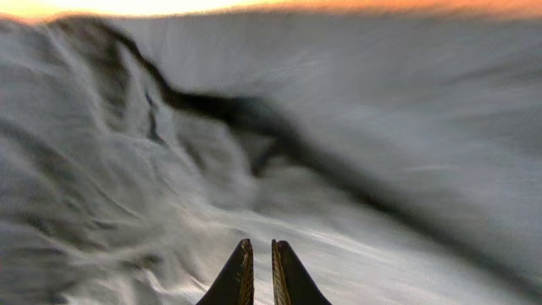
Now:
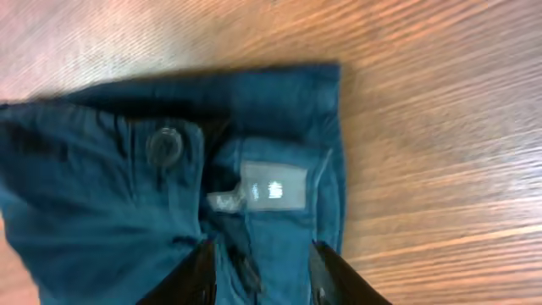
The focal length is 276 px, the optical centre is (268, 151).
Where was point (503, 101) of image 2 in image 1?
out of view
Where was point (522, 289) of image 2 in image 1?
out of view
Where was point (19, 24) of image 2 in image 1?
out of view
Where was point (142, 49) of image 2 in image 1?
out of view
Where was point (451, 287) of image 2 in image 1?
out of view
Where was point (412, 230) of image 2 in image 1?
out of view
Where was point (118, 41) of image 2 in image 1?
out of view
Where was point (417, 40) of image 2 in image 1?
out of view
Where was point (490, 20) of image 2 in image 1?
out of view
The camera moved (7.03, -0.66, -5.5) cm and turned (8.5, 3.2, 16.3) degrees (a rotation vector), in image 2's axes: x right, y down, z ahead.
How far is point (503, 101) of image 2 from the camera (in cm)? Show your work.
Match in image 1: out of view, so can't triangulate
Depth ≈ 13.7 cm
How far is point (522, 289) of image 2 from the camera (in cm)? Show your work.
Match in image 1: out of view, so can't triangulate
Depth ≈ 16.8 cm
